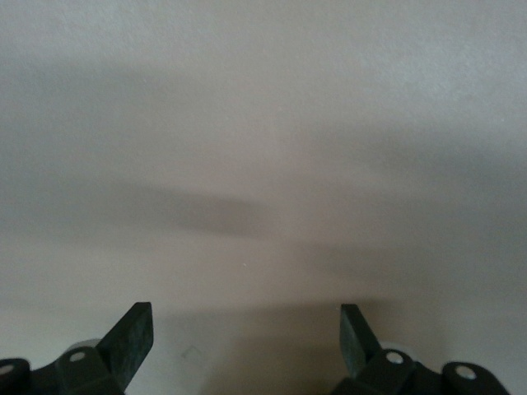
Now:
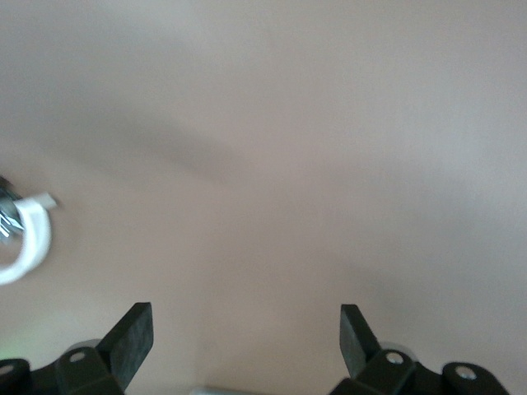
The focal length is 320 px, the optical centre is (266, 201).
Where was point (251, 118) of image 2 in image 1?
[128, 13]
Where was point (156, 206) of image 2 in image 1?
[53, 186]
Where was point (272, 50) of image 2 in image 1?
out of view
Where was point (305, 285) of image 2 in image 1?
[286, 245]
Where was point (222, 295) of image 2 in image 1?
[182, 285]
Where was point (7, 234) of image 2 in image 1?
out of view
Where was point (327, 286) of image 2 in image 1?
[317, 239]
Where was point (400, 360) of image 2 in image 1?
on the gripper
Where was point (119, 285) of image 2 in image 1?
[51, 307]
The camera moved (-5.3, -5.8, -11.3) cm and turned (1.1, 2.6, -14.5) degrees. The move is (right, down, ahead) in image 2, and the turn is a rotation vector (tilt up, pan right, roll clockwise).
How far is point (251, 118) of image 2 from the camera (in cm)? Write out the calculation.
In image 1: (128, 13)
Lens distortion: small
Without the rotation = (128, 13) rotated by (-1.1, -2.6, 14.5) degrees = (164, -12)
Disparity in y = -12 − 118 = -130 px
Pixels from centre = -12 − 201 = -213 px
Depth = (focal length × move down − pixels from centre × move ahead) / disparity = (320 × (-5.8) − (-213) × (-11.3)) / (-130) = (-1856 − 2406.9) / (-130) = -4262.9 / (-130) = 32.8 cm
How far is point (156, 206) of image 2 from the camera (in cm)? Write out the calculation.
In image 1: (53, 186)
Lens distortion: small
Without the rotation = (53, 186) rotated by (-1.1, -2.6, 14.5) degrees = (42, 135)
Disparity in x = 42 − 156 = -114 px
Pixels from centre = 42 − 266 = -224 px
Depth = (focal length × move right − pixels from centre × move ahead) / disparity = (320 × (-5.3) − (-224) × (-11.3)) / (-114) = (-1696 − 2531.2) / (-114) = -4227.2 / (-114) = 37.1 cm
